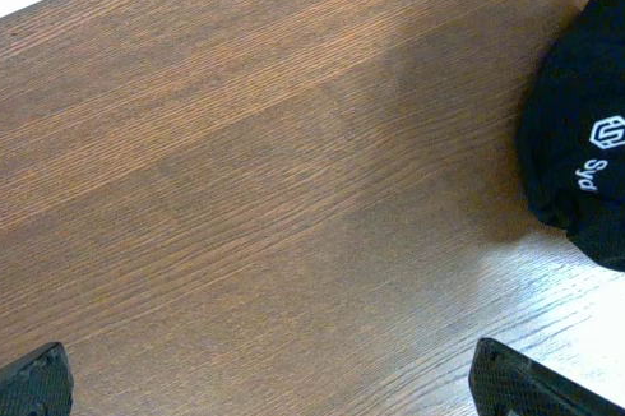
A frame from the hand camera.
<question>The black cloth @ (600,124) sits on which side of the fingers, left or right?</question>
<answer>Right.</answer>
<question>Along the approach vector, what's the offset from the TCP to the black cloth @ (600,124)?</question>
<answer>227 millimetres.</answer>
